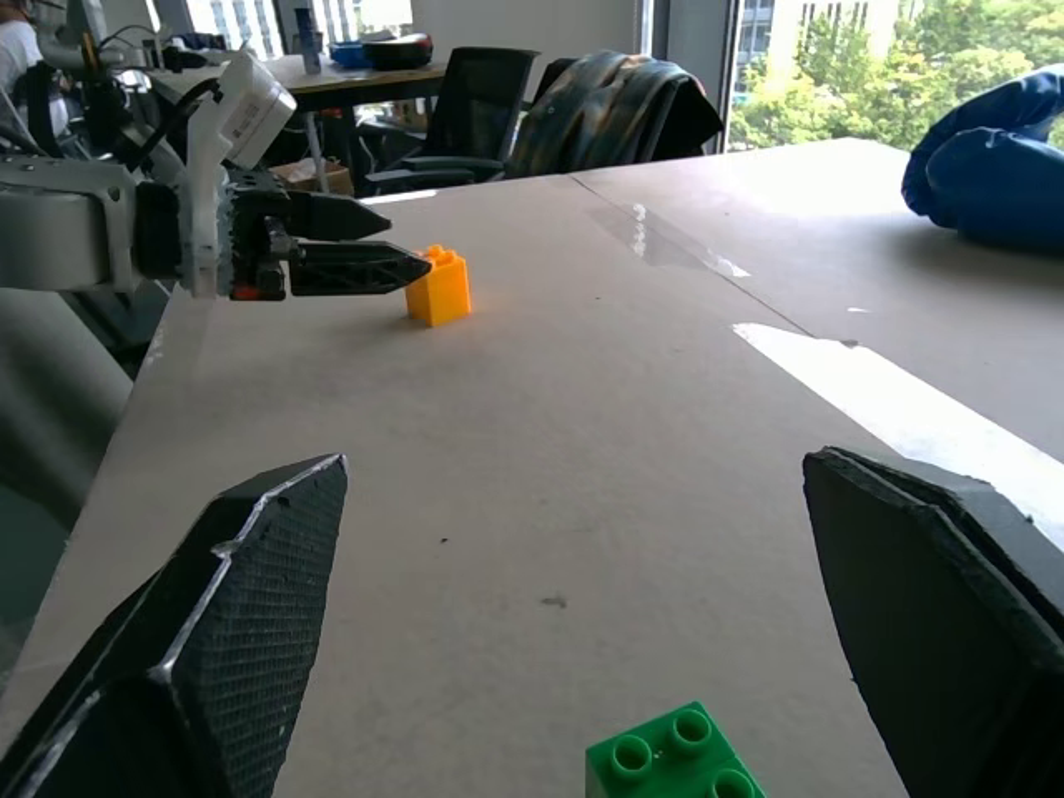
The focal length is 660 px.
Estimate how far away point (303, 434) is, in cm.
32.8
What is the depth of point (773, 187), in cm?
65.3
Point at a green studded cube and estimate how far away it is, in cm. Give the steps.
Location: (677, 755)
Edges: (589, 749), (732, 749)
Size in pixels = 732 - 589 = 143 px
Physical size ≈ 3.3 cm
Depth = focal length × physical size / size in pixels = 660 × 3.3 / 143 = 15.2 cm
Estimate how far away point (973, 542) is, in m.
0.07
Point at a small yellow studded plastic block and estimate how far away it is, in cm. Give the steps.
Location: (438, 300)
Edges: (431, 247), (442, 322)
Size in pixels = √((442 - 431)² + (322 - 247)²) = 76 px
Physical size ≈ 5.0 cm
Depth = focal length × physical size / size in pixels = 660 × 5.0 / 76 = 43.4 cm
